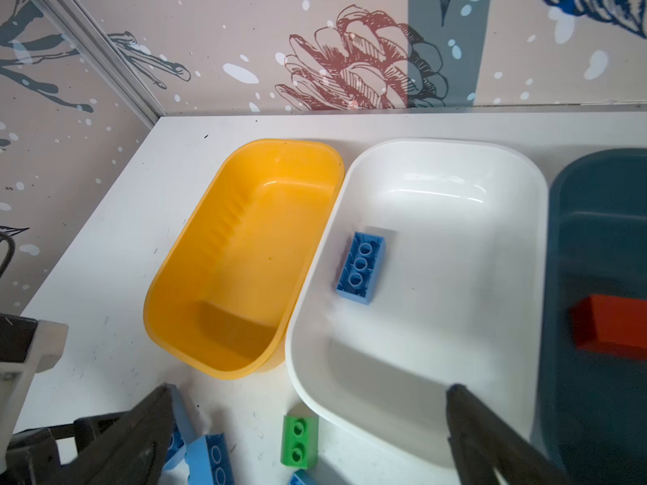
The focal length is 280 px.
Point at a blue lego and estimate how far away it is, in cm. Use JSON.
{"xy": [367, 247], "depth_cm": 28.2}
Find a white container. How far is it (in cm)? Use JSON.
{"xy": [452, 200], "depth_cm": 29.3}
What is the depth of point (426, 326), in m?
0.25
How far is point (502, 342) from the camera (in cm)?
21.2
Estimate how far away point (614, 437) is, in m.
0.18
